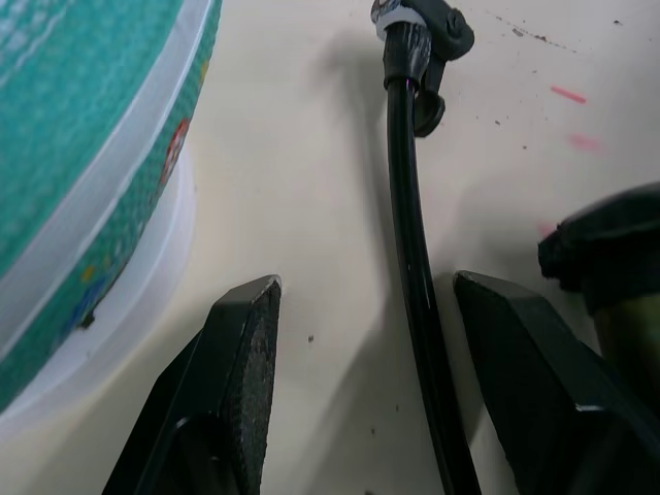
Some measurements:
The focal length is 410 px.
- Depth reading at the surface at <240, 273>?
- 10.4 centimetres.
- What's the camera depth reading for the surface at <461, 53>?
- 11.1 centimetres.
- What's the distance from my viewpoint to the black hose @ <413, 278>?
- 9.5 centimetres.
- More than 20 centimetres between the camera and the surface at <270, 290>?
- No.
- Quick sanity check: the surface at <306, 60> more than 6 centimetres out from the camera?
- Yes.
- The surface at <432, 294> is how far from the camera?
- 9.5 centimetres.
